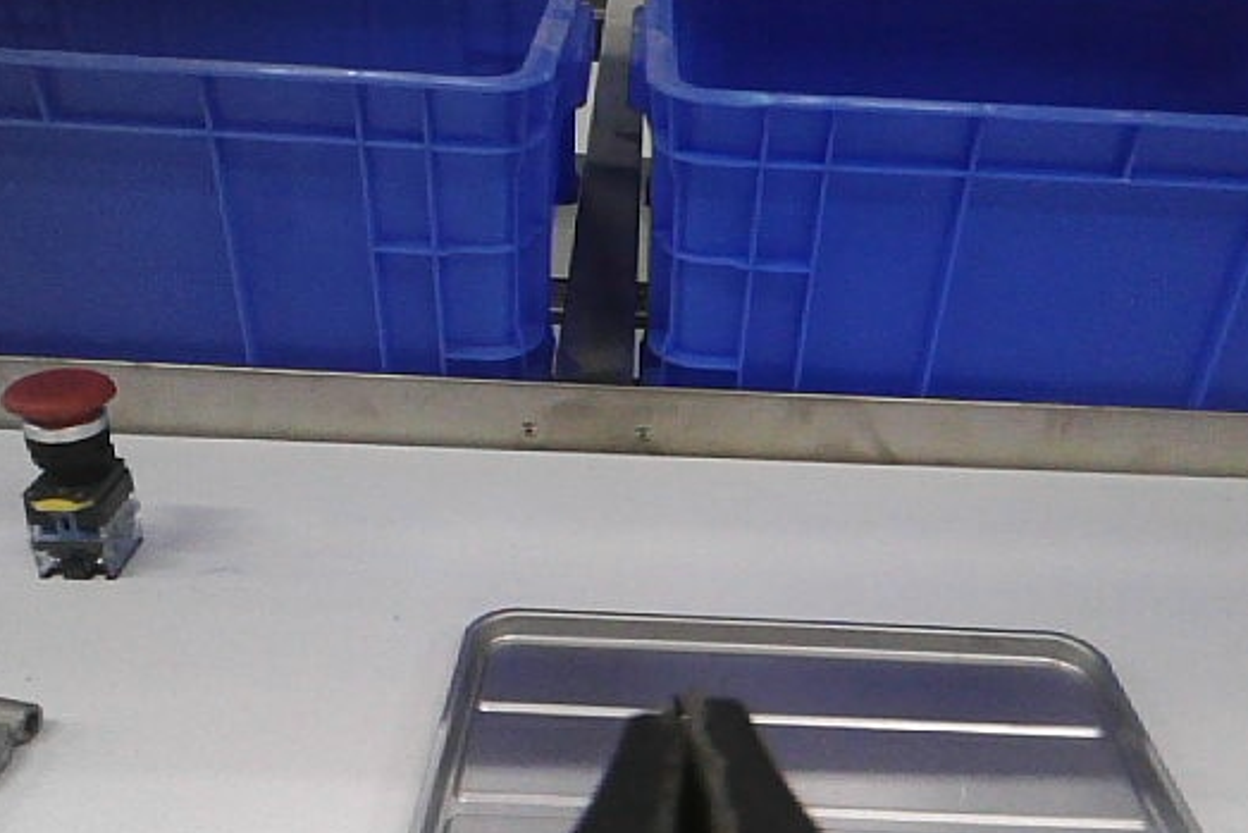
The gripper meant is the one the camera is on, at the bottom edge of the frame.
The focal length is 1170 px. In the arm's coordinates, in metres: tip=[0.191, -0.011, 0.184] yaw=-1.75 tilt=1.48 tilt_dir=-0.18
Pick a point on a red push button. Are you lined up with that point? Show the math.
Red push button: pixel (56, 399)
Going straight down, the gripper lands: below the image
Error right in the image: about -0.230 m
Error up in the image: about 0.315 m
Image right, in the arm's axes = (cos(yaw), sin(yaw)) = (cos(-1.75), sin(-1.75)) = (-0.178, -0.984)
Image up, in the arm's axes = (-sin(yaw), cos(yaw)) = (0.984, -0.178)
Move = error right * image right + error up * image up = -0.230 * (-0.178, -0.984) + 0.315 * (0.984, -0.178) = (0.351, 0.170) m
Target = tip + move = (0.191, -0.011) + (0.351, 0.170) = (0.542, 0.159) m
Length of the move = sqrt(0.351^2 + 0.170^2) = 0.390 m
Lined up (within 0.02 m)? 0.390 >= 0.02, so no
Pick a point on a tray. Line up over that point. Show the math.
Tray: pixel (984, 774)
Going straight down, the gripper lands: below the image
Error right in the image: about 0.102 m
Error up in the image: about 0.218 m
Image right, in the arm's axes = (cos(yaw), sin(yaw)) = (cos(-1.75), sin(-1.75)) = (-0.178, -0.984)
Image up, in the arm's axes = (-sin(yaw), cos(yaw)) = (0.984, -0.178)
Move = error right * image right + error up * image up = 0.102 * (-0.178, -0.984) + 0.218 * (0.984, -0.178) = (0.196, -0.139) m
Target = tip + move = (0.191, -0.011) + (0.196, -0.139) = (0.387, -0.150) m
Length of the move = sqrt(0.196^2 + (-0.139)^2) = 0.240 m
Already lined up (within 0.02 m)? 0.240 >= 0.02, so no
